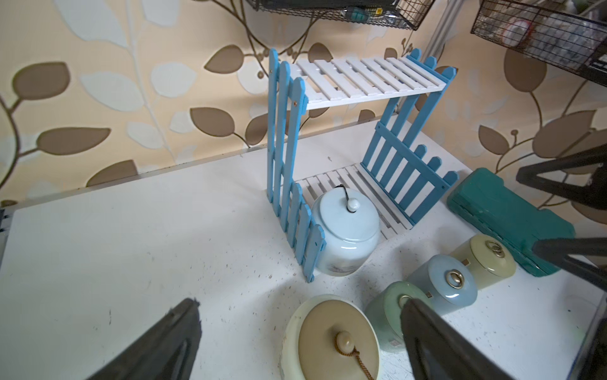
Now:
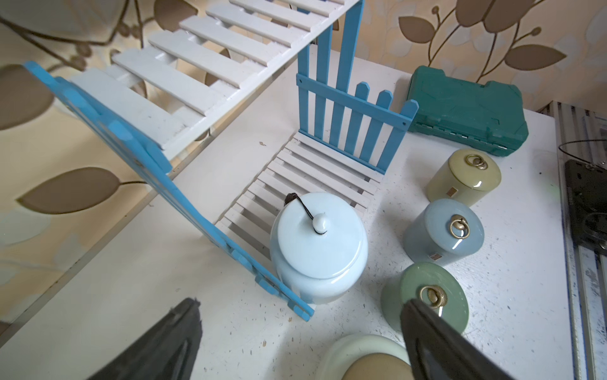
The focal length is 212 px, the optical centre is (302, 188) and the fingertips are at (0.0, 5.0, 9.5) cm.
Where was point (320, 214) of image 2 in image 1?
[355, 198]
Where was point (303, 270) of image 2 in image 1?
[328, 225]
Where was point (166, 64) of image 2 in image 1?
[317, 74]
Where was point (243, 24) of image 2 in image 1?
[364, 73]
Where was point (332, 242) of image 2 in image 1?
[355, 220]
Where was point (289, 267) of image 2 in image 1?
[320, 220]
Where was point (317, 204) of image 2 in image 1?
[355, 194]
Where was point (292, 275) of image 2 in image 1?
[320, 225]
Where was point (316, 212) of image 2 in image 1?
[353, 196]
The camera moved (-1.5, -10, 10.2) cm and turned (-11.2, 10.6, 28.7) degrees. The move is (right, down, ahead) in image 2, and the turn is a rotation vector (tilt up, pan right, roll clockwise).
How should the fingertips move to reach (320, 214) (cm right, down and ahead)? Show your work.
Match in image 1: (355, 198)
Lens distortion: small
With the camera's turn undone = (355, 198) rotated by (11.2, -10.6, -28.7) degrees = (305, 141)
Disparity in y = 141 - 214 = -73 px
Pixels from centre = 141 - 188 = -47 px
Depth = (focal length · move down - pixels from centre · move ahead) / disparity = (212 · (-10) - (-47) · 10.2) / (-73) = (-2120 - (-479.4)) / (-73) = -1640.6 / (-73) = 22.5 cm
Right of the camera ≈ 1.9 cm
Down from the camera ≈ 2.6 cm
From the fingertips = (right, down, depth) - fingertips = (1.9, 2.6, 22.5) - (0.0, 5.0, 9.5) = (1.9, -2.4, 13.0) cm
Between the fingers? no
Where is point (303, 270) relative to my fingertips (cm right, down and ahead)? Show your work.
Match in image 1: (328, 225)
Lens distortion: small
With the camera's turn undone = (328, 225) rotated by (11.2, -10.6, -28.7) degrees = (294, 178)
Disparity in y = 178 - 270 = -92 px
Pixels from centre = 178 - 188 = -10 px
Depth = (focal length · move down - pixels from centre · move ahead) / disparity = (212 · (-10) - (-10) · 10.2) / (-92) = (-2120 - (-102)) / (-92) = -2018 / (-92) = 21.9 cm
Right of the camera ≈ 0.1 cm
Down from the camera ≈ 7.9 cm
From the fingertips = (right, down, depth) - fingertips = (0.1, 7.9, 21.9) - (0.0, 5.0, 9.5) = (0.1, 2.9, 12.4) cm
Between the fingers? no
